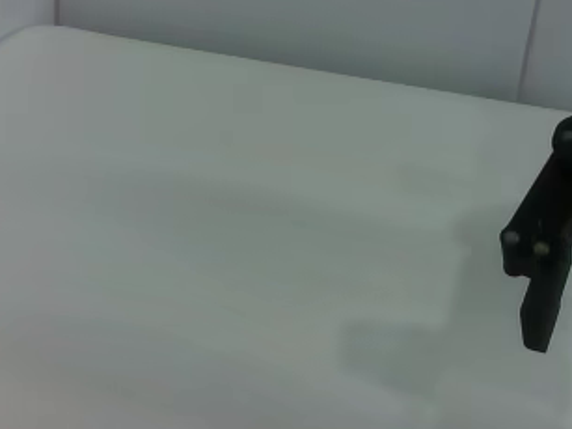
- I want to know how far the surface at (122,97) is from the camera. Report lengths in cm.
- Roughly 79.9 cm.
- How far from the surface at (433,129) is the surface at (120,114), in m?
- Roughly 0.223 m.
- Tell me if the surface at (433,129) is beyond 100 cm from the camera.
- No.
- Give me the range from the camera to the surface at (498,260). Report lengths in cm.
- Roughly 63.5 cm.
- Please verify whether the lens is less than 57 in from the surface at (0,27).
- Yes.
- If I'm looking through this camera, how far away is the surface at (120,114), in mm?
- Roughly 768 mm.
